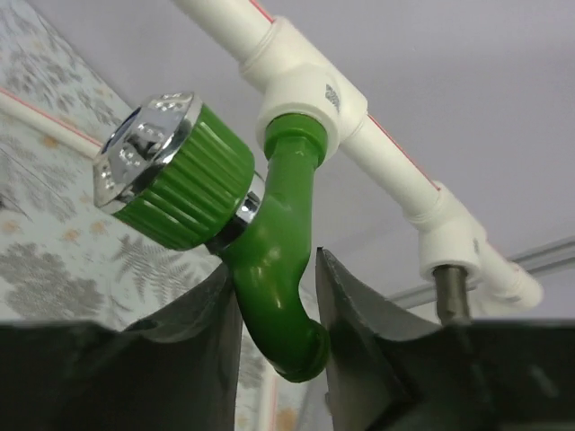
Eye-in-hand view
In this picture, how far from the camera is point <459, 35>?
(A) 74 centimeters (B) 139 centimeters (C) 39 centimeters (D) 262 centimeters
C
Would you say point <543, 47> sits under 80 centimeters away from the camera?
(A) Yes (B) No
A
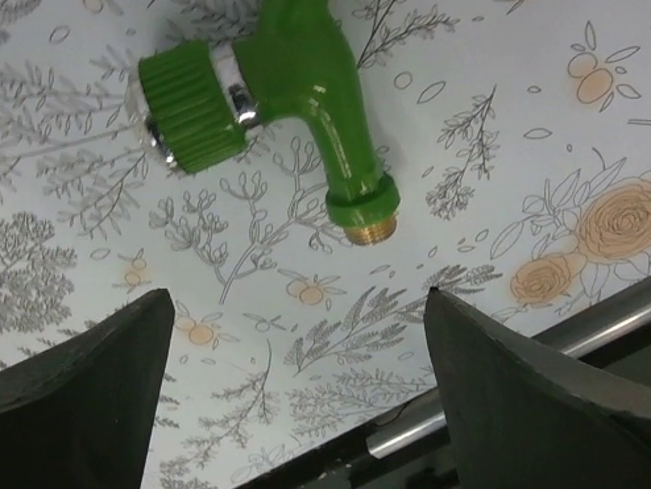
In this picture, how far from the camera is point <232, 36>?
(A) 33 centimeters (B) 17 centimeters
B
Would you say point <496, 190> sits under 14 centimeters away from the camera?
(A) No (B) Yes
A
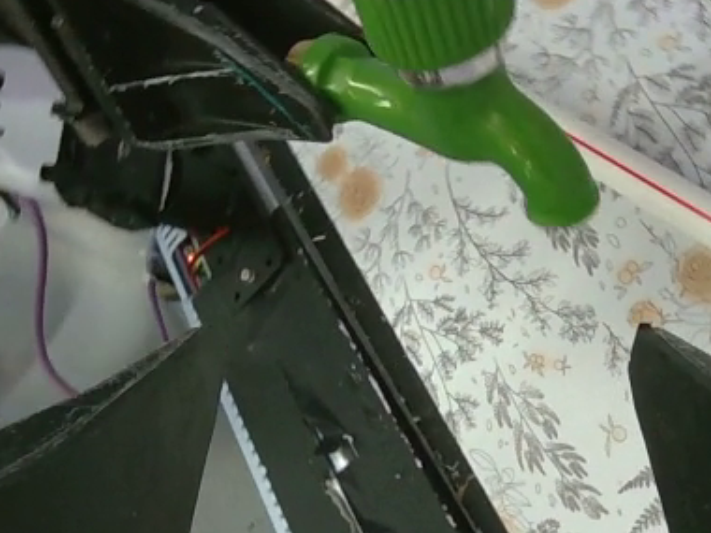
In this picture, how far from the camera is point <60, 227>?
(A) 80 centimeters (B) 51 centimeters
A
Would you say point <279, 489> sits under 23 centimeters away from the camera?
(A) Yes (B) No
B
